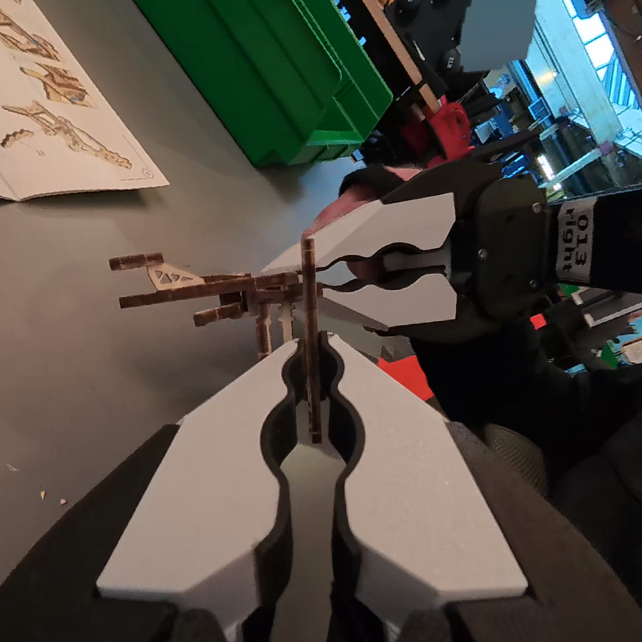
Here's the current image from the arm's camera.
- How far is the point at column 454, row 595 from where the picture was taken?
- It's 58 millimeters away.
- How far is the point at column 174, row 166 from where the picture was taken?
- It's 310 millimeters away.
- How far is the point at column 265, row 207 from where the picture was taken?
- It's 382 millimeters away.
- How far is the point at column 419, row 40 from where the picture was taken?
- It's 1714 millimeters away.
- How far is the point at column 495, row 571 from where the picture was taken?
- It's 61 millimeters away.
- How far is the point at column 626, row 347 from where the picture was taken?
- It's 2712 millimeters away.
